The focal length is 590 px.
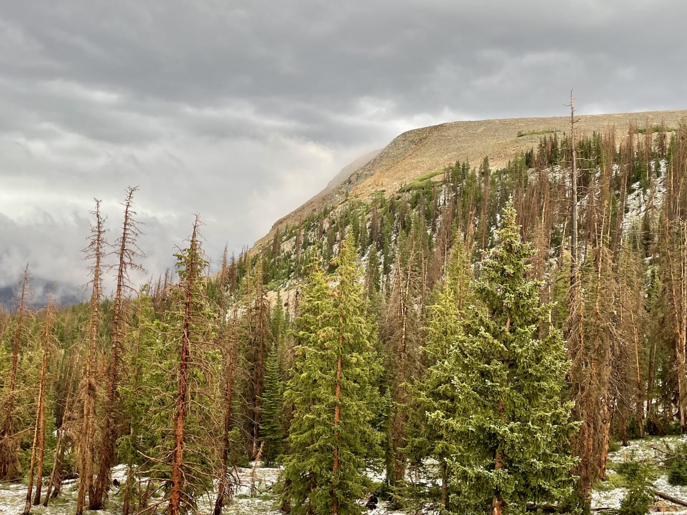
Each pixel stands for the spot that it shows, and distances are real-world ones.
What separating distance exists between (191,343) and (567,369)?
455 inches

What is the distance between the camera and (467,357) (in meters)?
16.5

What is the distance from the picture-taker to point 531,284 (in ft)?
52.1

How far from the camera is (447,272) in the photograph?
153 ft

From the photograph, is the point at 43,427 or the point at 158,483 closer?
the point at 158,483

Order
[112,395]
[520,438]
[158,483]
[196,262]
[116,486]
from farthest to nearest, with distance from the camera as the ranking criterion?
[116,486], [112,395], [158,483], [196,262], [520,438]

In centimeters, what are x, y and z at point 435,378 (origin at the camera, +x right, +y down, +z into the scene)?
(364, 482, 2390)

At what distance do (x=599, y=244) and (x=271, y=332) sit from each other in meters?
31.9

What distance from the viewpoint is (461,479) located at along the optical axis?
642 inches

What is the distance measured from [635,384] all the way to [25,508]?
3951 cm

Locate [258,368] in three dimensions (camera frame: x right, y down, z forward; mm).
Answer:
(-6670, 8668, 46318)

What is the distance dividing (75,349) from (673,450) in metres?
39.0

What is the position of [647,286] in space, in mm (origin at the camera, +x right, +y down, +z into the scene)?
(34623, 3337, 68716)

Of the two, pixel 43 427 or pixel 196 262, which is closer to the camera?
pixel 196 262

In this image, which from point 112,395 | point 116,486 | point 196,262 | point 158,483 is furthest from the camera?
point 116,486

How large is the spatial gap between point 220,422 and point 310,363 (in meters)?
5.74

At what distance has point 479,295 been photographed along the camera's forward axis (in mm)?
16713

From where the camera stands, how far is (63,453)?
3653cm

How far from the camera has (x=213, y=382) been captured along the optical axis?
21822mm

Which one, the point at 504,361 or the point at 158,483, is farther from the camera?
the point at 158,483

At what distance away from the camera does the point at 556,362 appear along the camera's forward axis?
1612cm

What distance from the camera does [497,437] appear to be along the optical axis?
1618 cm

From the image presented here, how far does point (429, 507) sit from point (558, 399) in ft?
38.4
